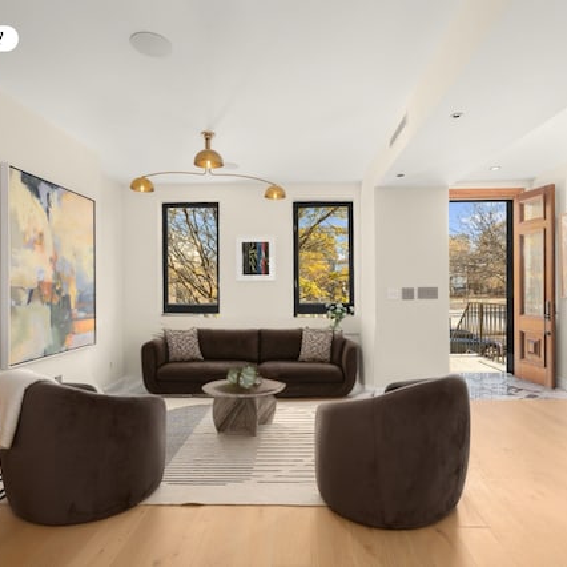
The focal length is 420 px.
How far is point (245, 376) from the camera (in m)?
3.451
